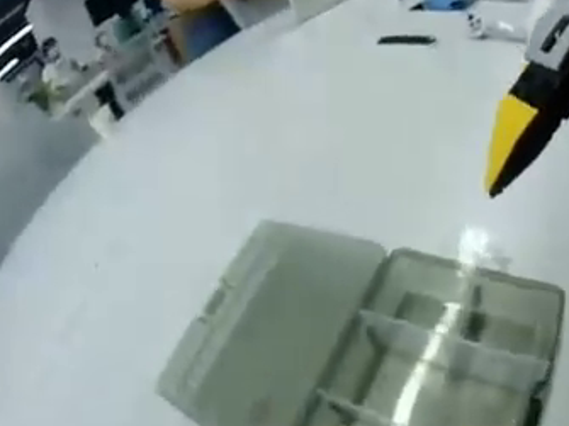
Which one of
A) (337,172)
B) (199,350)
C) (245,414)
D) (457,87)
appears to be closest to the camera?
(245,414)

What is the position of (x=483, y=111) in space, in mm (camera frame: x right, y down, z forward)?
(234, -137, 389)

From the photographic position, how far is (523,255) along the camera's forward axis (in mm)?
234

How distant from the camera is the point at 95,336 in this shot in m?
0.368

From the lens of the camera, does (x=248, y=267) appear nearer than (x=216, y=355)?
No

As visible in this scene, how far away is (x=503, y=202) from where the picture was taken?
27.8cm

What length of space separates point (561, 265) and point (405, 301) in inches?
5.09

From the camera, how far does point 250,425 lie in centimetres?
19.8

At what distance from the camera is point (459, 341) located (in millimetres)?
165

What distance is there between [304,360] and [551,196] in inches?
10.22

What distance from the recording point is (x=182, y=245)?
407 millimetres

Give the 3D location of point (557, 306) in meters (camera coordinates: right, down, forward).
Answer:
(0.154, 0.050, 0.157)

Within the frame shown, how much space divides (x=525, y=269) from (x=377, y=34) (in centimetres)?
67.3

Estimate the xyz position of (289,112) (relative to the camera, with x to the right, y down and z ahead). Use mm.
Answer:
(1, -154, 546)

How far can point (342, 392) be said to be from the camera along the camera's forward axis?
7.92 inches

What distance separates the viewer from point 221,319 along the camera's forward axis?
27.3cm

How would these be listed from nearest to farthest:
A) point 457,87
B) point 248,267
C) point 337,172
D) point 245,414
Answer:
1. point 245,414
2. point 248,267
3. point 337,172
4. point 457,87

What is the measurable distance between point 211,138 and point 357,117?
0.823ft

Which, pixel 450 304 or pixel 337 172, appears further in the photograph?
pixel 337 172

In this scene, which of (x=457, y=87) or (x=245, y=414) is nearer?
(x=245, y=414)

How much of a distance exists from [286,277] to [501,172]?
190 mm

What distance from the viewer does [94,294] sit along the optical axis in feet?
1.396

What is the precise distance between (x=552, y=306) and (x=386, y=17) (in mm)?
898
